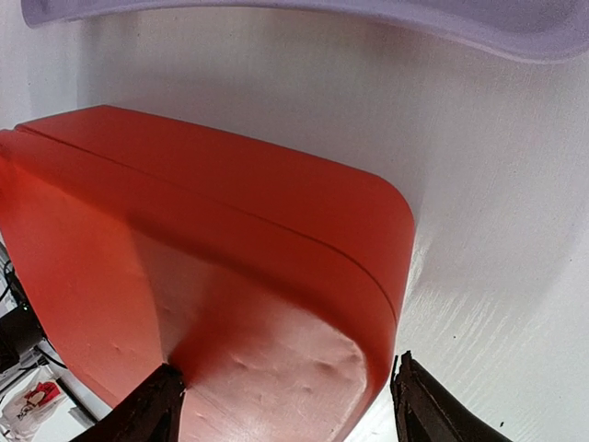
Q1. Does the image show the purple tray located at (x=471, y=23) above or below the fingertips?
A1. above

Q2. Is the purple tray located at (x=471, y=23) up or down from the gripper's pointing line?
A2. up

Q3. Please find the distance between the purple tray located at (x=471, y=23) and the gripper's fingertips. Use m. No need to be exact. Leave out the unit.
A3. 0.12

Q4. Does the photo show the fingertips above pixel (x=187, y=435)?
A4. yes

